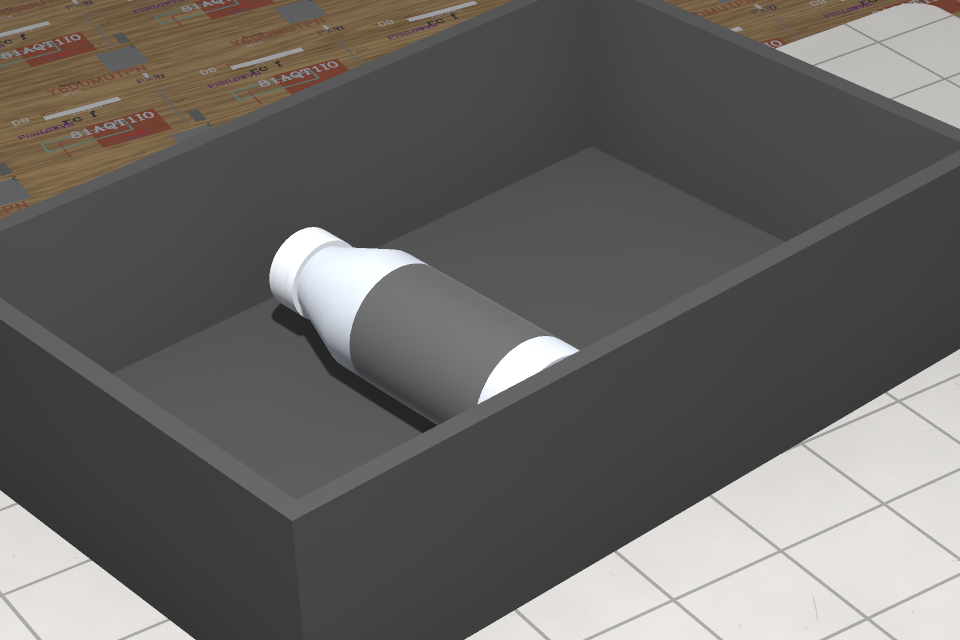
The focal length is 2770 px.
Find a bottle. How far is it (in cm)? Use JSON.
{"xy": [408, 324], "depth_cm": 90.9}
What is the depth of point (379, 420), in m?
0.933
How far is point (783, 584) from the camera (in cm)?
85.3
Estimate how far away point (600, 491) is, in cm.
85.4
